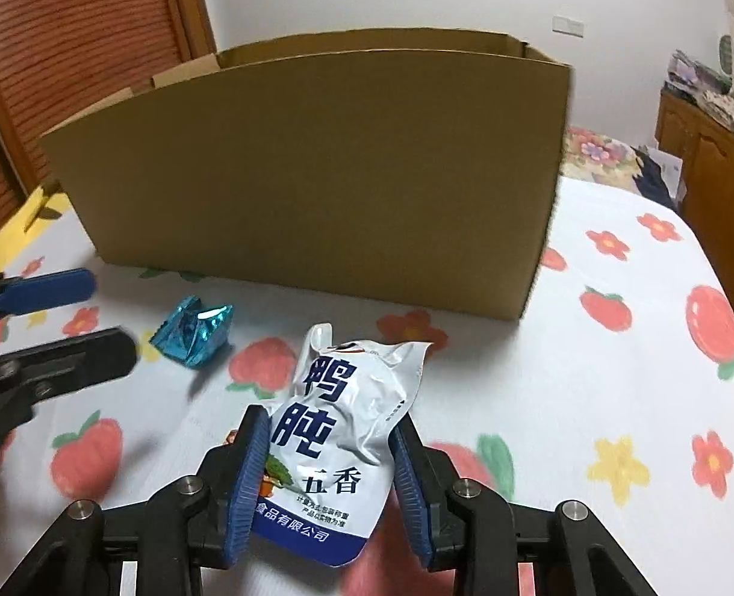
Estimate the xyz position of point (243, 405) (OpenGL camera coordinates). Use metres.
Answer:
(-0.053, -0.047, -0.151)

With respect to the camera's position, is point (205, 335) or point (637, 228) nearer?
point (205, 335)

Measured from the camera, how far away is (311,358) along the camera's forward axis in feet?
0.411

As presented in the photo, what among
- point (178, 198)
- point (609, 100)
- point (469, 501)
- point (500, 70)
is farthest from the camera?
point (609, 100)

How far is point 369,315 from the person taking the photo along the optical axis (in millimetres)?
186

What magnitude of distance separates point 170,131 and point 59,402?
0.161 meters

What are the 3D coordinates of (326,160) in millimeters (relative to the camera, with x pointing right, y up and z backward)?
(-15, 55, -140)

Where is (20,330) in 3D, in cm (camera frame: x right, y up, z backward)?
(-27.2, -2.1, -19.6)

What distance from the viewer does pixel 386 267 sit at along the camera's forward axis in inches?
6.86

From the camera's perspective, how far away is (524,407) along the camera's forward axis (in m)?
0.142

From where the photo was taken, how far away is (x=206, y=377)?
162 mm

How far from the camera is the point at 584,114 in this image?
5.204 ft

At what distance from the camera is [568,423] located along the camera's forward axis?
0.133m

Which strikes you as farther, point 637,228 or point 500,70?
point 637,228

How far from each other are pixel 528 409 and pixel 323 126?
14.0 cm

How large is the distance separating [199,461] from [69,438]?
0.083 metres

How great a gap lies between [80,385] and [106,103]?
25.0cm

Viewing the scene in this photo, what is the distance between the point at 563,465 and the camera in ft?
0.396

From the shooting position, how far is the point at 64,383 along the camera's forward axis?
8.2 cm

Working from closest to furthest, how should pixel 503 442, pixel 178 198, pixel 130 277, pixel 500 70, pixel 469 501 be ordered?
1. pixel 469 501
2. pixel 500 70
3. pixel 503 442
4. pixel 178 198
5. pixel 130 277

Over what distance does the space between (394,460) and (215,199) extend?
146mm

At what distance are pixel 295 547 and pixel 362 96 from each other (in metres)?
0.146

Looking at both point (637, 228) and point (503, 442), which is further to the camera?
point (637, 228)
